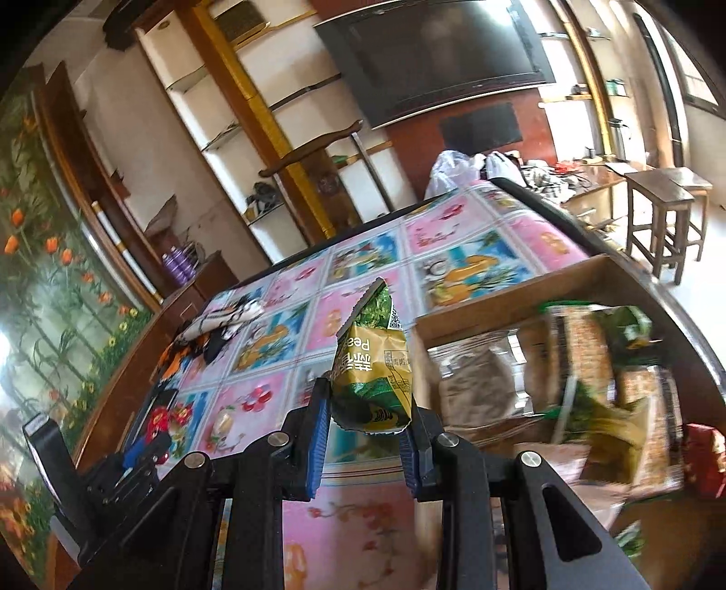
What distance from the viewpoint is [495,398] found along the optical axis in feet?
0.522

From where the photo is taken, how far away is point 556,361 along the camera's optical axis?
155 millimetres

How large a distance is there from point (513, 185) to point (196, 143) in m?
1.457

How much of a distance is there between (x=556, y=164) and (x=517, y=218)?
1675mm

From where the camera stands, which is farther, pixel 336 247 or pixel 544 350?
pixel 336 247

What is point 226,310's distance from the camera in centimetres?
49.9

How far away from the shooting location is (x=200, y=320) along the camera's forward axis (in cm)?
48.7

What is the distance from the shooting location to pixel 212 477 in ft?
0.206

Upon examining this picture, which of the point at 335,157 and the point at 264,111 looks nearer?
the point at 264,111

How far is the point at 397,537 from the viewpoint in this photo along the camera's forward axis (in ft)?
0.459

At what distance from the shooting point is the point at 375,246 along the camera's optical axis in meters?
0.486

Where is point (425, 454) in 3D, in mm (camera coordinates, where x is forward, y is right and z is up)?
(73, 20, -42)

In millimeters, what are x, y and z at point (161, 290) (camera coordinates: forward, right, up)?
(1412, -1216, 144)

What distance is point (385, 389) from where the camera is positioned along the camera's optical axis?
91mm

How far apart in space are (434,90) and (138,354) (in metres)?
1.951

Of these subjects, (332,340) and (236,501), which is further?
(332,340)

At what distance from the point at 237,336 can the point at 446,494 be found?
0.477m

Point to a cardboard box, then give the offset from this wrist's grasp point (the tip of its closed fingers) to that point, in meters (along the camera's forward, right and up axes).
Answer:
(499, 300), offset (0.081, 0.116, 0.048)
